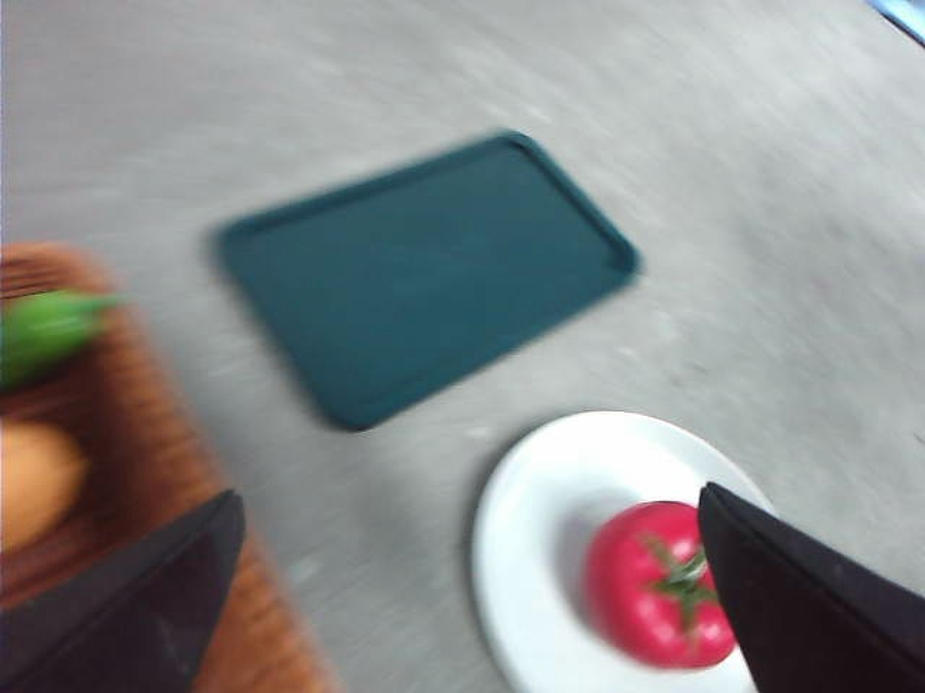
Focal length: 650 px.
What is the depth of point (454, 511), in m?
0.360
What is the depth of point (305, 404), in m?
0.372
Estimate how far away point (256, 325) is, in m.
0.390
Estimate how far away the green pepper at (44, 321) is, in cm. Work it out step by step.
True size ≈ 3.0 cm
Opposite edges: (28, 296), (68, 356)
Size in pixels = √((68 - 28)² + (356 - 296)²) = 72 px
Depth = focal length × true size / size in pixels = 650 × 3.0 / 72 = 27.1 cm
